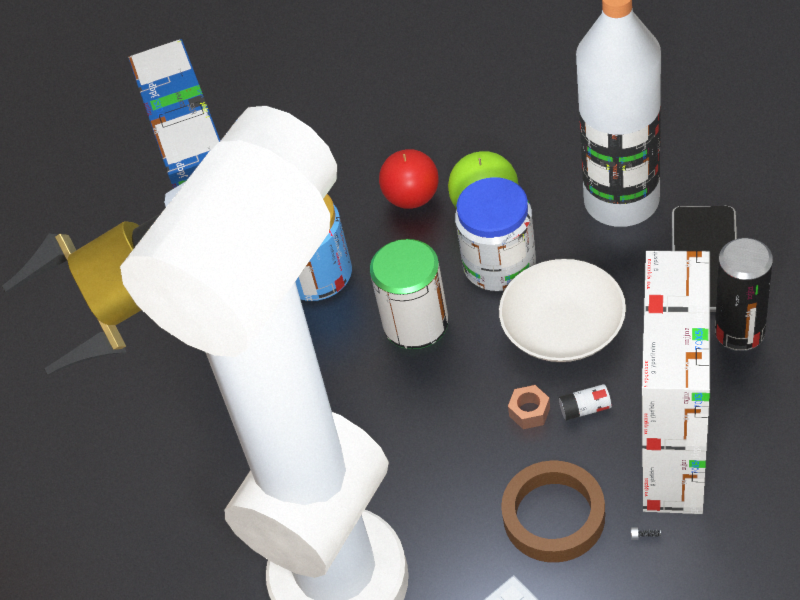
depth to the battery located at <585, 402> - 1.6 m
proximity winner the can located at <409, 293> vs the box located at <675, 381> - The box
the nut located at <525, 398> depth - 1.6 m
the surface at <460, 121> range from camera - 1.9 m
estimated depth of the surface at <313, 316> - 1.7 m
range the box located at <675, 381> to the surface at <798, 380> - 0.3 m
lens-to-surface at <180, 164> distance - 1.5 m
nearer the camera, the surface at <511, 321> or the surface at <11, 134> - The surface at <511, 321>
